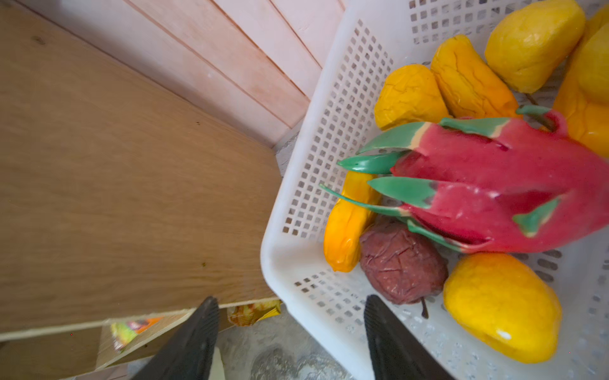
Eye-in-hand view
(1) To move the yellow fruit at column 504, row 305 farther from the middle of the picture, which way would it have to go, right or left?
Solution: right
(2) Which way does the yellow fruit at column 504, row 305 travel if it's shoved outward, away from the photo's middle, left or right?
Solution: right
